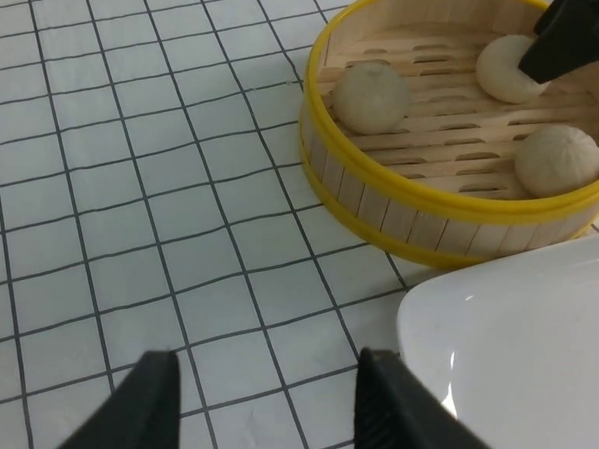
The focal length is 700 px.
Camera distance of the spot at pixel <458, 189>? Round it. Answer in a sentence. The picture puts the spot at pixel <458, 189> at a depth of 19 in.
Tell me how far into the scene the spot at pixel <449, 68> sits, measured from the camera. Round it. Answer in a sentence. The distance between the lens and the spot at pixel <449, 68> is 22 in.
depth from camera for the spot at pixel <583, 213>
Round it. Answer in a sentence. The distance between the lens and the spot at pixel <583, 213> is 18 in.
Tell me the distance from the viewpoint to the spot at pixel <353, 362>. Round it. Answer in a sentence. By my estimate, the spot at pixel <353, 362> is 17 in from the camera.
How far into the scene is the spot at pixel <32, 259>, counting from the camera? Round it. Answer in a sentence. The range from the camera to the spot at pixel <32, 259> is 17 in.
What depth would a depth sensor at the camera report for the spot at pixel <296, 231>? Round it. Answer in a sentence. Looking through the camera, the spot at pixel <296, 231> is about 19 in away.
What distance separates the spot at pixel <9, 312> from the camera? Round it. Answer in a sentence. The spot at pixel <9, 312> lies at roughly 16 in from the camera.
